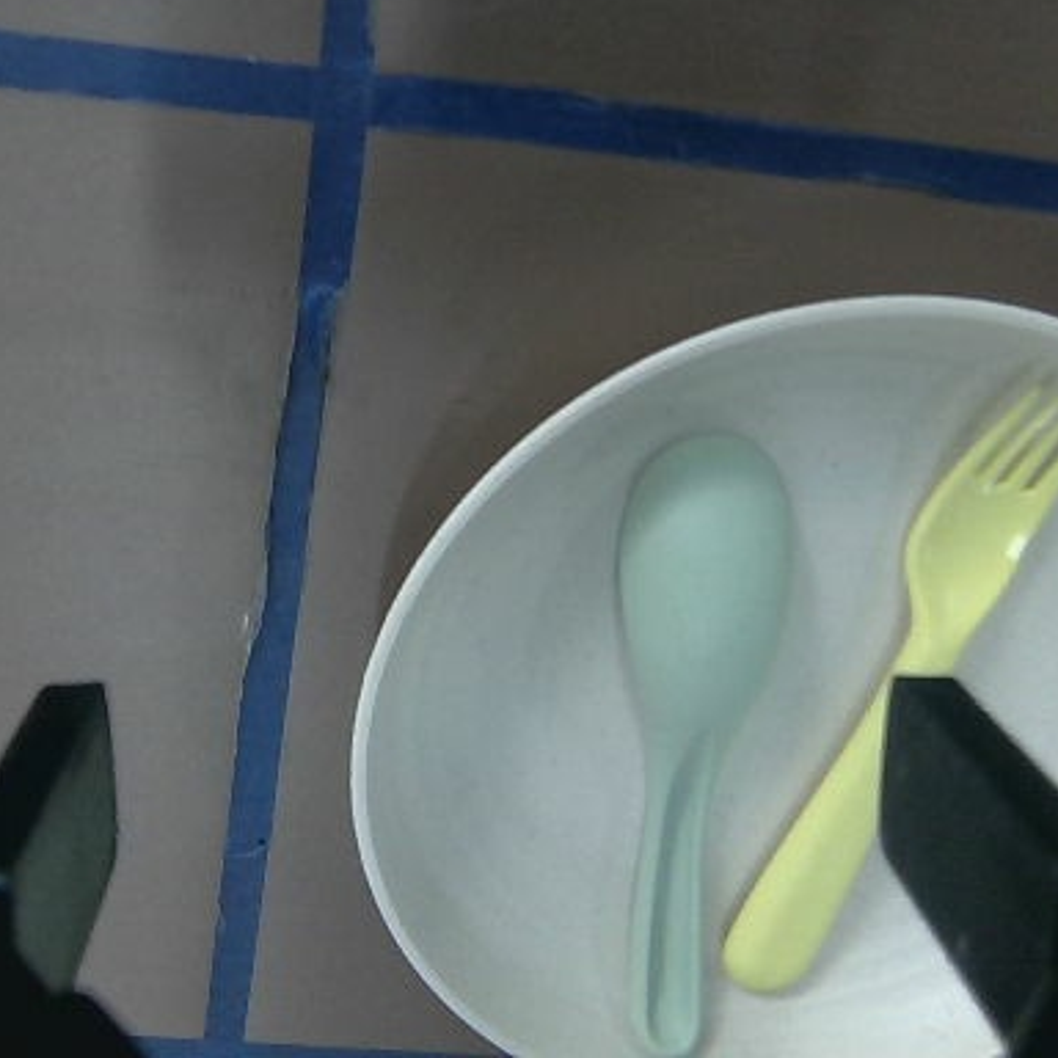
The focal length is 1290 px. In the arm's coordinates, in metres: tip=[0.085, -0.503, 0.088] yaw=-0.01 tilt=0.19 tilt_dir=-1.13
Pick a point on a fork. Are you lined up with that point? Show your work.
Fork: pixel (982, 513)
Spot straight below the gripper: (426, 395)
Gap right in the picture ≈ 0.112 m
Gap up in the picture ≈ -0.028 m
Picture right, in the arm's axes = (cos(yaw), sin(yaw)) = (cos(-0.01), sin(-0.01)) = (1.000, -0.010)
Picture up, in the arm's axes = (-sin(yaw), cos(yaw)) = (0.010, 1.000)
Move = gap right × picture right + gap up × picture up = 0.112 × (1.000, -0.010) + (-0.028) × (0.010, 1.000) = (0.112, -0.029) m
Goal = tip + move = (0.085, -0.503) + (0.112, -0.029) = (0.197, -0.532) m
Distance to move = √(0.112² + (-0.029)²) = 0.116 m
Lined up (within 0.02 m)? 0.116 ≥ 0.02, so no
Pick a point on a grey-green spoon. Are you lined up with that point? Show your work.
Grey-green spoon: pixel (706, 533)
Spot straight below the gripper: (426, 395)
Gap right in the picture ≈ 0.053 m
Gap up in the picture ≈ -0.025 m
Picture right, in the arm's axes = (cos(yaw), sin(yaw)) = (cos(-0.01), sin(-0.01)) = (1.000, -0.010)
Picture up, in the arm's axes = (-sin(yaw), cos(yaw)) = (0.010, 1.000)
Move = gap right × picture right + gap up × picture up = 0.053 × (1.000, -0.010) + (-0.025) × (0.010, 1.000) = (0.053, -0.026) m
Goal = tip + move = (0.085, -0.503) + (0.053, -0.026) = (0.138, -0.529) m
Distance to move = √(0.053² + (-0.026)²) = 0.059 m
Lined up (within 0.02 m)? 0.059 ≥ 0.02, so no
